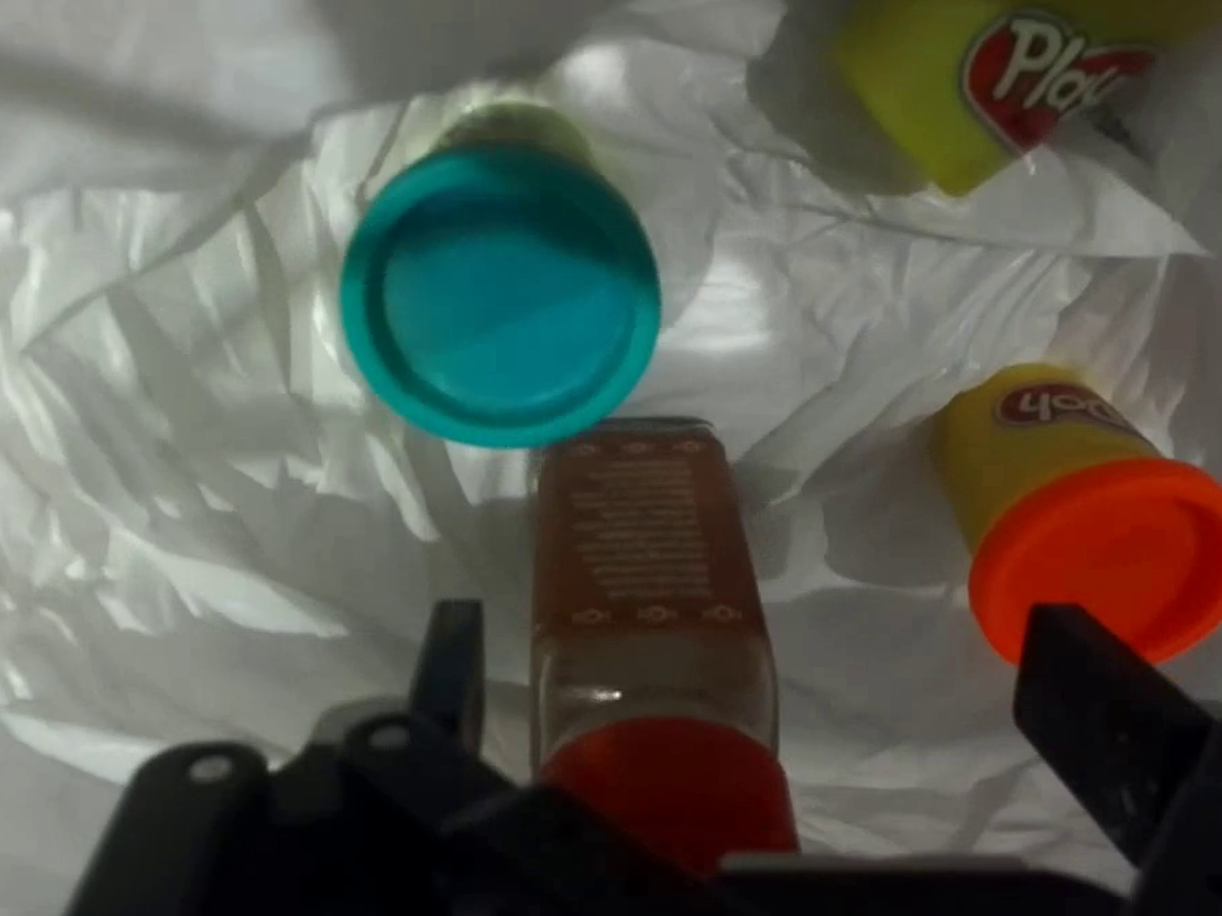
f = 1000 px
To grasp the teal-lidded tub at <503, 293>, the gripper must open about 5.0 cm.
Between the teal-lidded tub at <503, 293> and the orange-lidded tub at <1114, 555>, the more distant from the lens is the orange-lidded tub.
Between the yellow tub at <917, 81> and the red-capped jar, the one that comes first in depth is the yellow tub.
